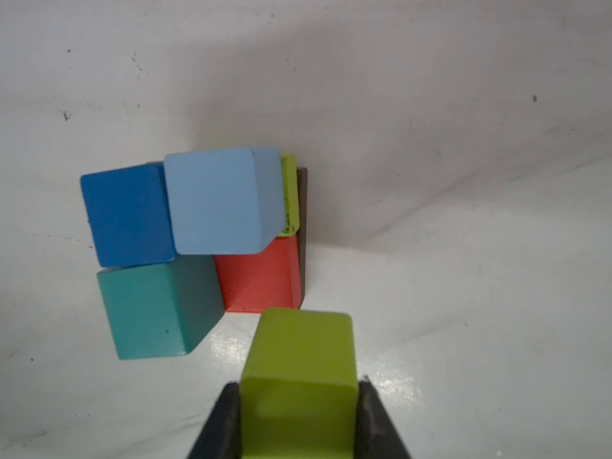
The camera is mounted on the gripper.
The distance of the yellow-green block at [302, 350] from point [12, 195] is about 19.7 cm.
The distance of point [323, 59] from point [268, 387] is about 12.0 cm.
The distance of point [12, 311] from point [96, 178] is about 16.3 cm.
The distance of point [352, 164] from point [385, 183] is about 1.6 cm.
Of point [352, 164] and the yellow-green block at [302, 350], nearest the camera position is the yellow-green block at [302, 350].
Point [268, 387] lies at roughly 8.8 cm from the camera.
